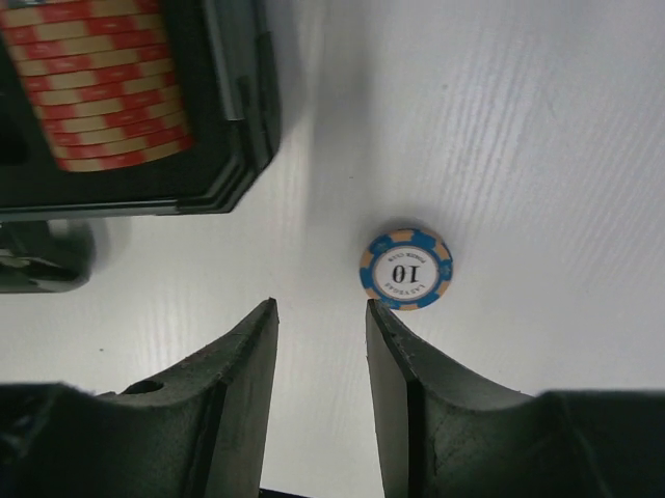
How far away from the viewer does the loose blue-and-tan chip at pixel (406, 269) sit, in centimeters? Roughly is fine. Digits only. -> 18
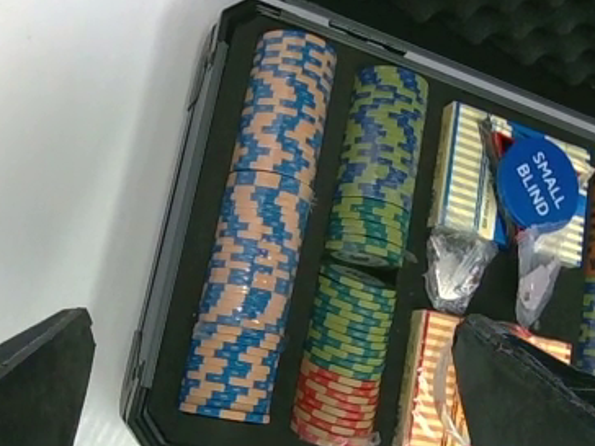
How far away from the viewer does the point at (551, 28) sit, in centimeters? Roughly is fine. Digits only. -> 32
